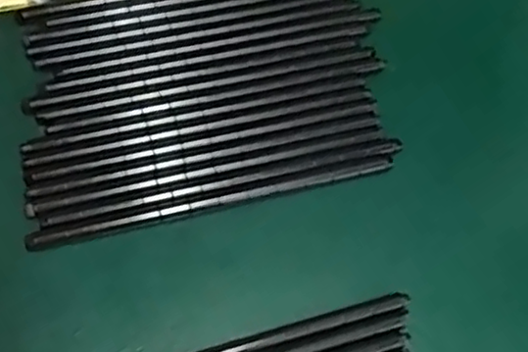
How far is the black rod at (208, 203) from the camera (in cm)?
32.6
